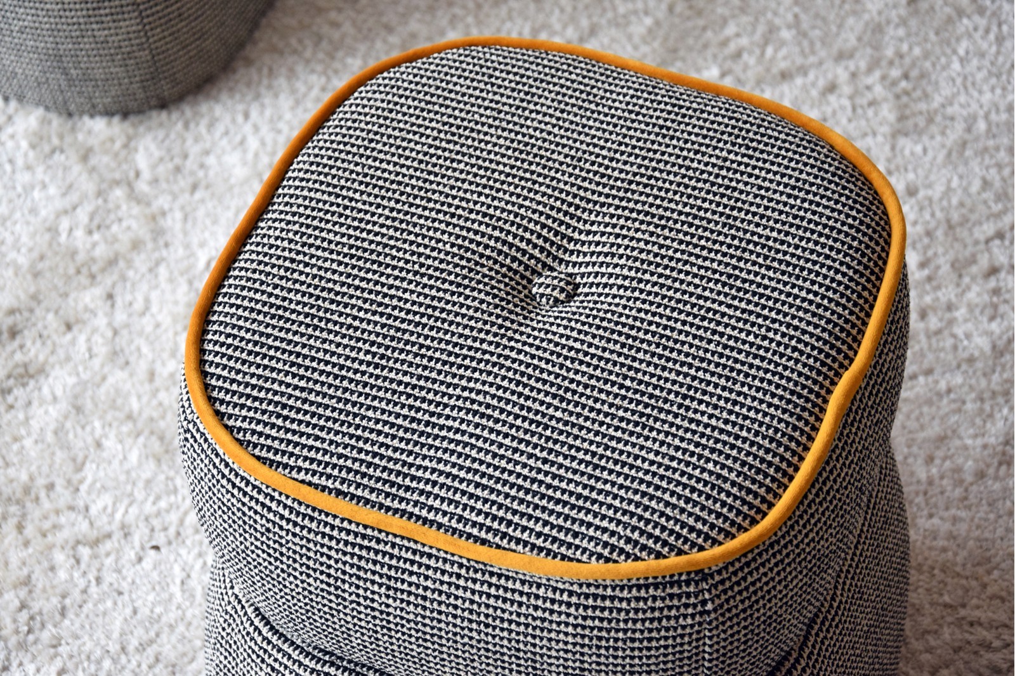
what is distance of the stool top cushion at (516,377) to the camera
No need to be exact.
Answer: 831 mm
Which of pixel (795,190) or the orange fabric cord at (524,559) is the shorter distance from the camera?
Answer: The orange fabric cord at (524,559)
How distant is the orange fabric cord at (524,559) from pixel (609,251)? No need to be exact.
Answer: 207 mm
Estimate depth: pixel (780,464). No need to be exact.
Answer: 794 mm
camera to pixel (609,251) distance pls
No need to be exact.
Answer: 882 mm
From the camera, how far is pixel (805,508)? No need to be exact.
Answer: 793 mm
